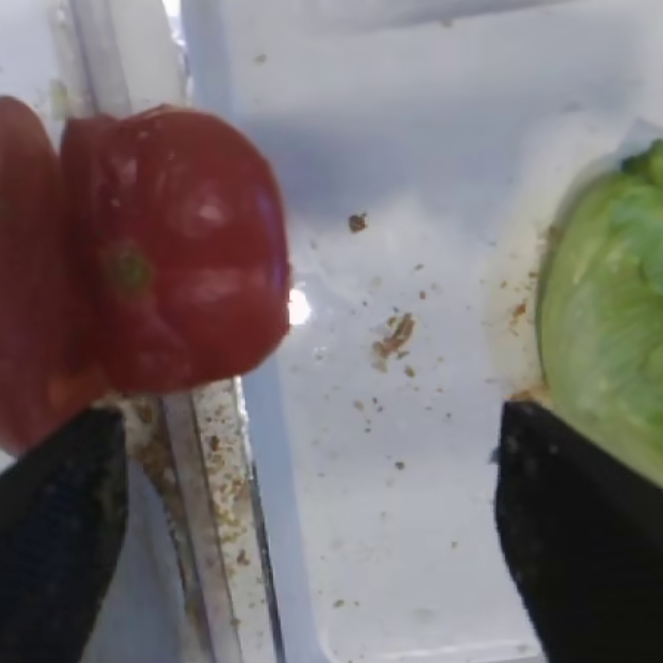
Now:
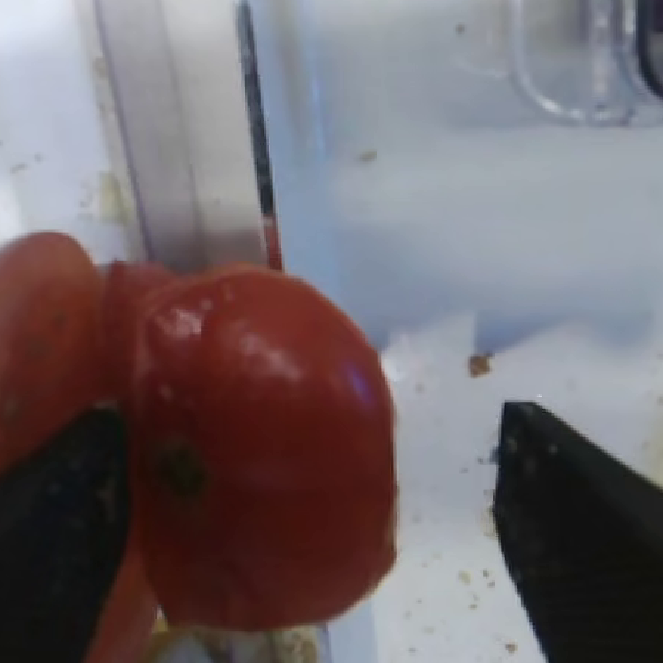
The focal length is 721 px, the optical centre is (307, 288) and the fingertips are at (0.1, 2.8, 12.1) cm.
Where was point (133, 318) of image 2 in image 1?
[88, 149]
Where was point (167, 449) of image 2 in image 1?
[117, 253]
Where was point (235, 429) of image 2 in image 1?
[169, 227]
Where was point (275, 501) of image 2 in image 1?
[200, 280]
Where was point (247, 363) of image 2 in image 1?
[176, 174]
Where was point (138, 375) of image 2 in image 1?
[94, 192]
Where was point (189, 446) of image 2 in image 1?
[134, 247]
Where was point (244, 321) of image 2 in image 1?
[171, 143]
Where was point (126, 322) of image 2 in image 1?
[82, 154]
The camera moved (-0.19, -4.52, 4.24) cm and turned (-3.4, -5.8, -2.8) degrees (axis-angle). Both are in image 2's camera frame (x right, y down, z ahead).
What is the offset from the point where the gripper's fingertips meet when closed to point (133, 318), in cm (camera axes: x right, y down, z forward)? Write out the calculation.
In image 1: (88, 149)
Lens distortion: small
Corrected for the turn = (88, 149) rotated by (3.4, 5.8, 2.8) degrees = (171, 99)
Parallax in y = 99 - 318 = -219 px
Pixels from centre = 99 - 288 = -189 px
Depth = (focal length × move down - pixels from centre × move ahead) / parallax = (721 × (-4.52) - (-189) × 4.24) / (-219) = (-3258.92 - (-801.36)) / (-219) = -2457.56 / (-219) = 11.2 cm
Right of the camera = (x - centre x) × depth / focal length = (133 - 307) × 11.2 / 721 = -2.7 cm
Down from the camera = (y - centre y) × depth / focal length = (318 - 288) × 11.2 / 721 = 0.5 cm
From the fingertips = (right, down, depth) - fingertips = (-2.7, 0.5, 11.2) - (0.1, 2.8, 12.1) = (-2.8, -2.3, -0.9) cm
Between the fingers? no
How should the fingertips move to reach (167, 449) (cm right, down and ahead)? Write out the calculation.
In image 1: (117, 253)
Lens distortion: small
Corrected for the turn = (117, 253) rotated by (3.4, 5.8, 2.8) degrees = (195, 204)
Parallax in y = 204 - 449 = -245 px
Pixels from centre = 204 - 288 = -84 px
Depth = (focal length × move down - pixels from centre × move ahead) / parallax = (721 × (-4.52) - (-84) × 4.24) / (-245) = (-3258.92 - (-356.16)) / (-245) = -2902.76 / (-245) = 11.8 cm
Right of the camera = (x - centre x) × depth / focal length = (167 - 307) × 11.8 / 721 = -2.3 cm
Down from the camera = (y - centre y) × depth / focal length = (449 - 288) × 11.8 / 721 = 2.6 cm
From the fingertips = (right, down, depth) - fingertips = (-2.3, 2.6, 11.8) - (0.1, 2.8, 12.1) = (-2.4, -0.2, -0.3) cm
Between the fingers? maybe
